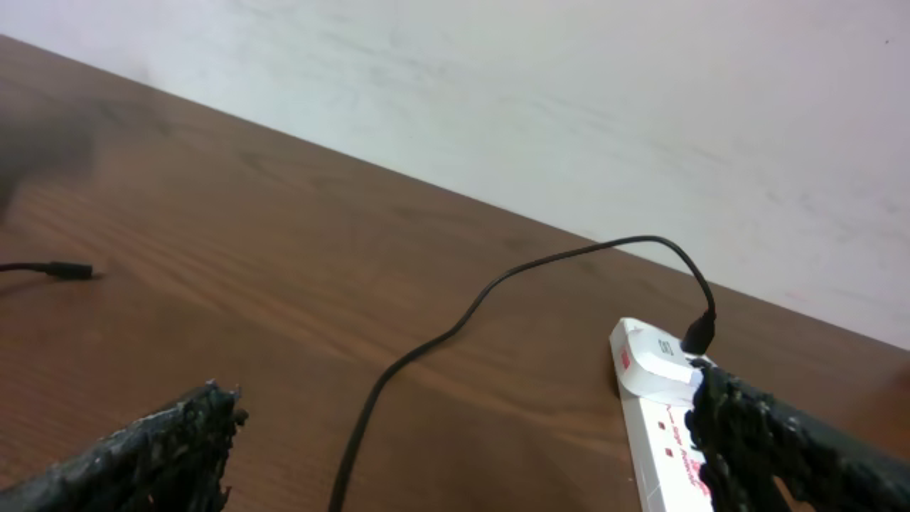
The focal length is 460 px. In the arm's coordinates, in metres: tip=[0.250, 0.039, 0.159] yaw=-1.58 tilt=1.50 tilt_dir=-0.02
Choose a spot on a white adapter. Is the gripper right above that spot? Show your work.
White adapter: at (659, 377)
Going straight down, the gripper lands: below the picture
Offset right in the picture ~ 0.178 m
Offset up in the picture ~ 0.174 m
Picture right, in the arm's axes = (cos(yaw), sin(yaw)) = (cos(-1.58), sin(-1.58)) = (-0.009, -1.000)
Picture up, in the arm's axes = (-sin(yaw), cos(yaw)) = (1.000, -0.009)
Move = offset right * picture right + offset up * picture up = 0.178 * (-0.009, -1.000) + 0.174 * (1.000, -0.009) = (0.172, -0.180) m
Target = tip + move = (0.250, 0.039) + (0.172, -0.180) = (0.422, -0.141) m
Distance to move = sqrt(0.172**2 + (-0.180)**2) = 0.249 m
Lined up (within 0.02 m)? 0.249 >= 0.02, so no
